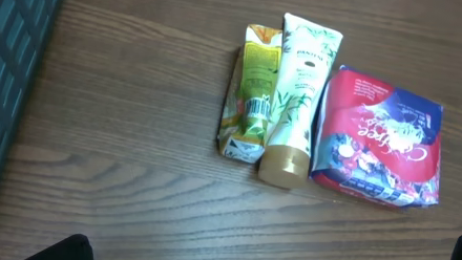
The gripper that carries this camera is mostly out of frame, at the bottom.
Horizontally, the green packet is offset from the gripper to the left.
In the pointing direction, the distance still to close between the jaws and the green packet is twenty-two centimetres.
